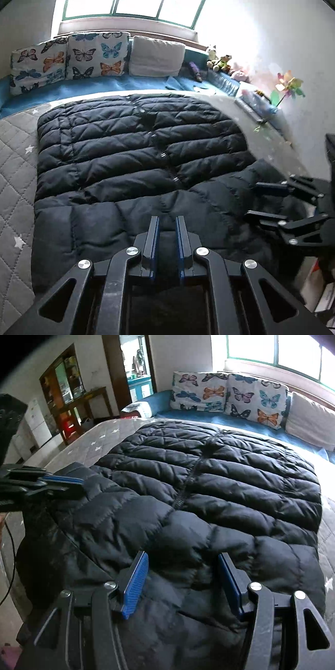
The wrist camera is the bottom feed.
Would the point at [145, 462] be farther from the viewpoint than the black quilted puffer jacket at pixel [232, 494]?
Yes
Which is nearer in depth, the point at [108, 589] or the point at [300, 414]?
That's the point at [108, 589].
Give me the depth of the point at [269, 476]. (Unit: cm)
Depth: 22.1cm.
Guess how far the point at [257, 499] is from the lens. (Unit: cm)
About 20.1cm.
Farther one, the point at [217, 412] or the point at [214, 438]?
I'd go with the point at [217, 412].
